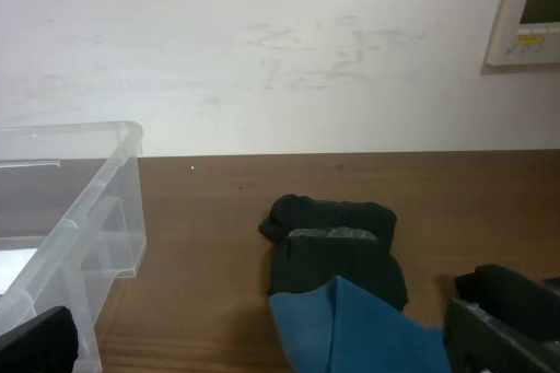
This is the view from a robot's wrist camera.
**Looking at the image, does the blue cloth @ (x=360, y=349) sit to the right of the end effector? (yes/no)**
yes

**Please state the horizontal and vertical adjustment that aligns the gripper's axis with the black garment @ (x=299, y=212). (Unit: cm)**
right by 6.1 cm, then down by 11.4 cm

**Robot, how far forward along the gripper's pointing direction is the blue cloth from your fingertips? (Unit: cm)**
7.4 cm

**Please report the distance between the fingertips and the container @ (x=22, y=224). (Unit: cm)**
43.7 cm

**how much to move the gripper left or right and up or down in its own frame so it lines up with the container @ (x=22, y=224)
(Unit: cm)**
left by 27.6 cm, then down by 14.2 cm

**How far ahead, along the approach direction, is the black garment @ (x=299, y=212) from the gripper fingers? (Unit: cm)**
28.8 cm

